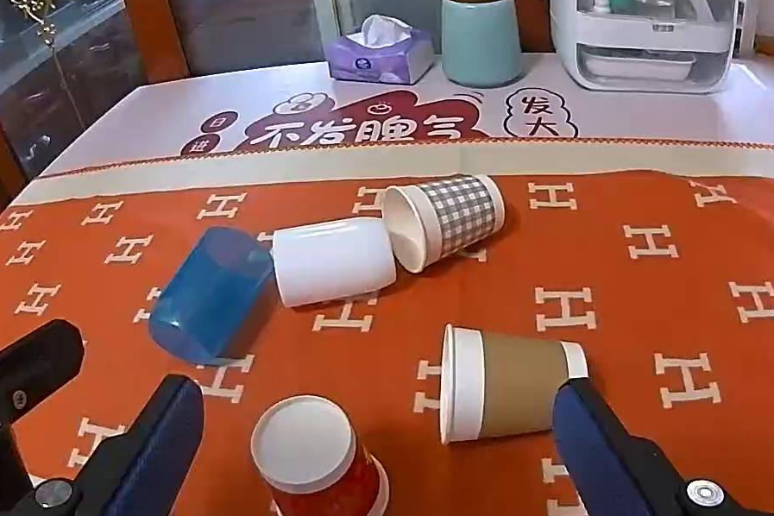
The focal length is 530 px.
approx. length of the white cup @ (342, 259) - 9.3 cm.
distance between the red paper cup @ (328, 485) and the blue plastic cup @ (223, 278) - 21.3 cm.
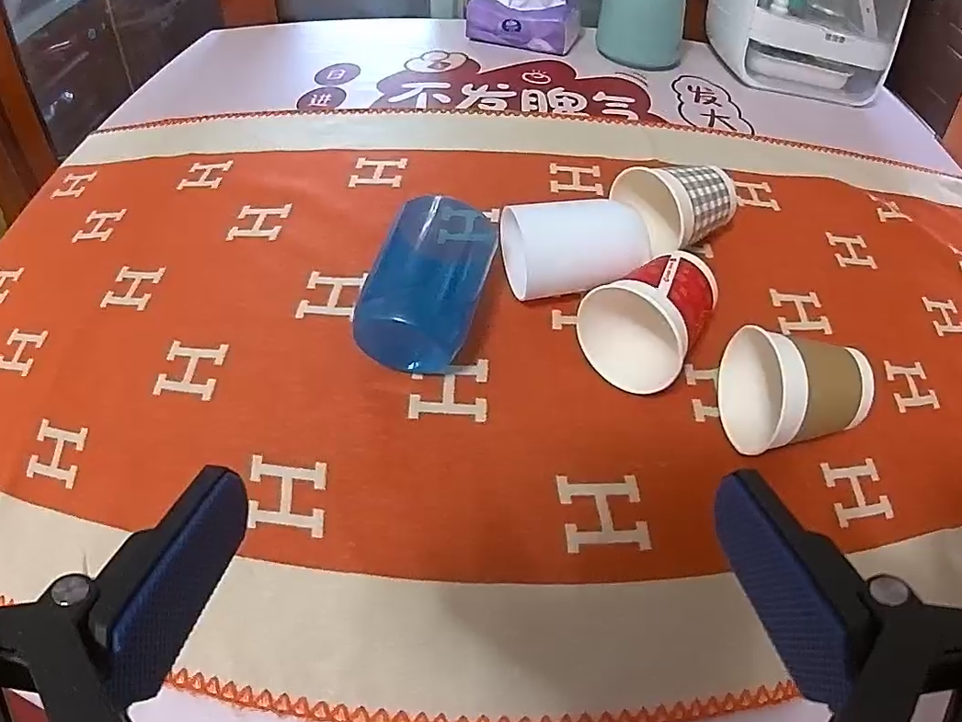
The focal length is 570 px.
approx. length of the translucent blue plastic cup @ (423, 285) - 11.7 cm.
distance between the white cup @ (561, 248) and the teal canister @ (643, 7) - 44.2 cm.
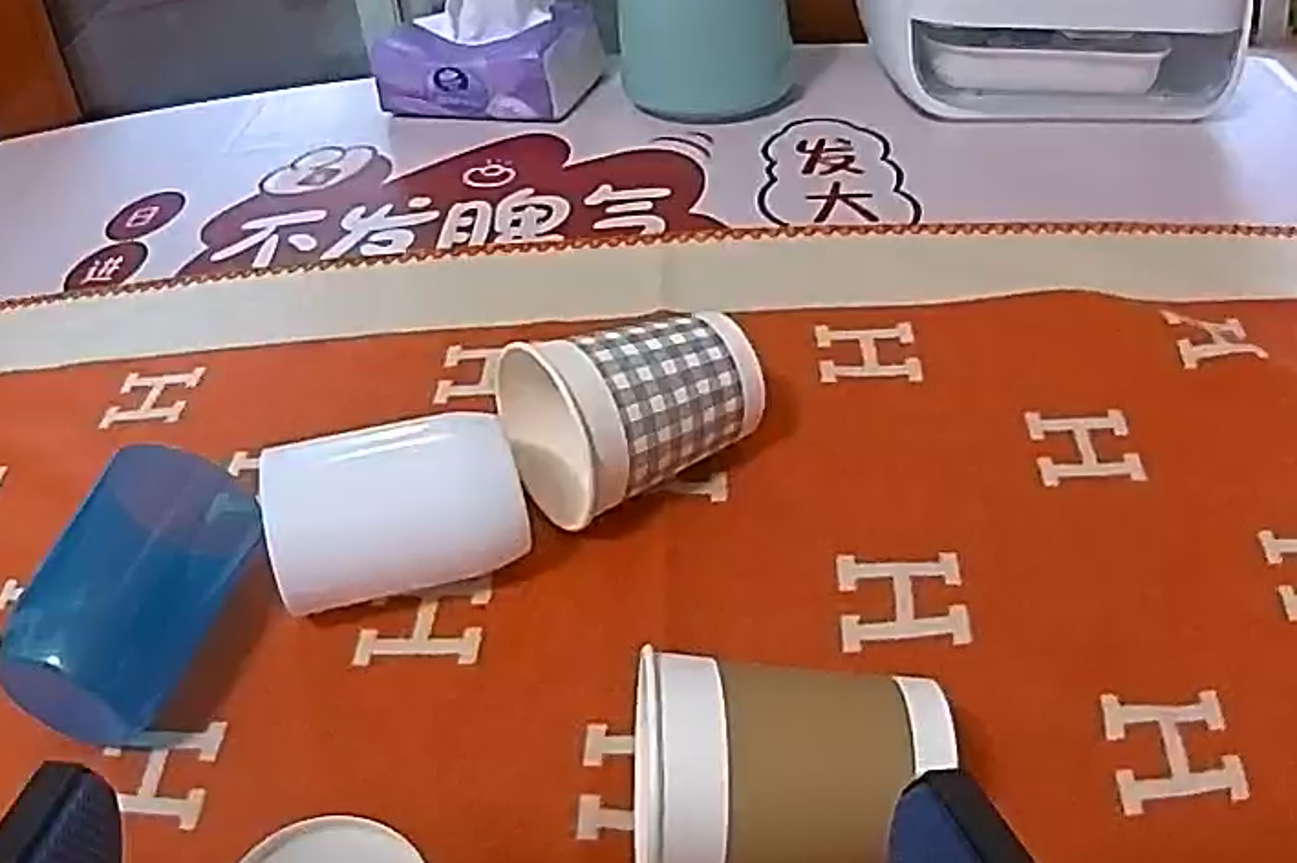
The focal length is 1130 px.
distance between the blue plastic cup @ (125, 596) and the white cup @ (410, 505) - 10.9 cm.
